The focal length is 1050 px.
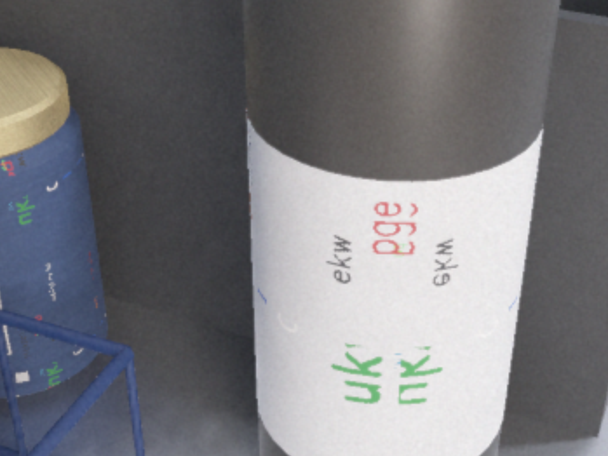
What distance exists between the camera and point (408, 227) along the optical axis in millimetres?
283

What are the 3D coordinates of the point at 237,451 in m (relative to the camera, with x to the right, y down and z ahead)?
(-0.025, 0.086, 0.407)

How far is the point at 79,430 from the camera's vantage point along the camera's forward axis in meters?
0.418

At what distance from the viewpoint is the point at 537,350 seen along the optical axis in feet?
1.317

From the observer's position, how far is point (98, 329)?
0.443 meters

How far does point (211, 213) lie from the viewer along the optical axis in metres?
0.436

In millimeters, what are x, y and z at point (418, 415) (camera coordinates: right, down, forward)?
(35, 58, 323)

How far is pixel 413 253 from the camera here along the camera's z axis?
0.288 metres

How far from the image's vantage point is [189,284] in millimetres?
463

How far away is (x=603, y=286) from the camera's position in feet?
1.227

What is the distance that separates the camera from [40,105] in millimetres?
377
